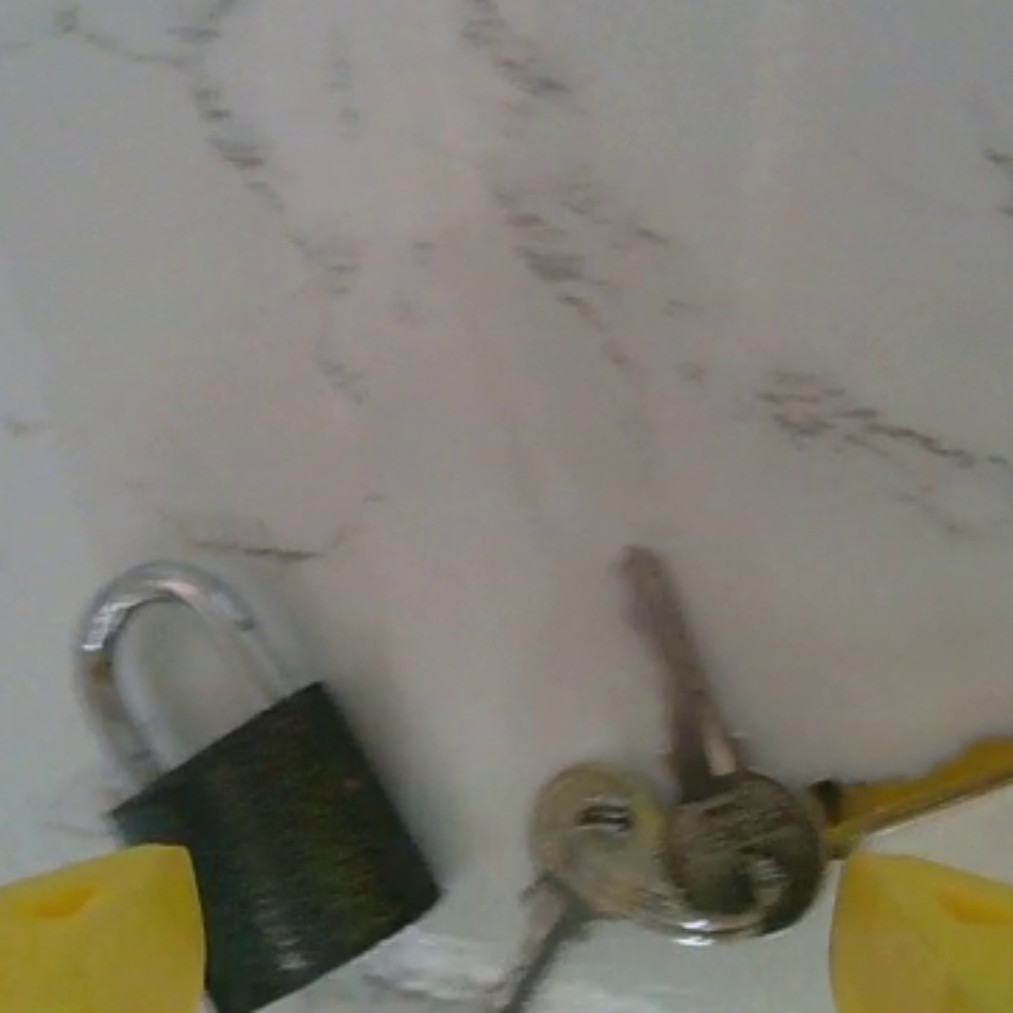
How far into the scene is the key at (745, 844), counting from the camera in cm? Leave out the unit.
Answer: 10.9
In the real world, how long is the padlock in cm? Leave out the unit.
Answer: 5.4
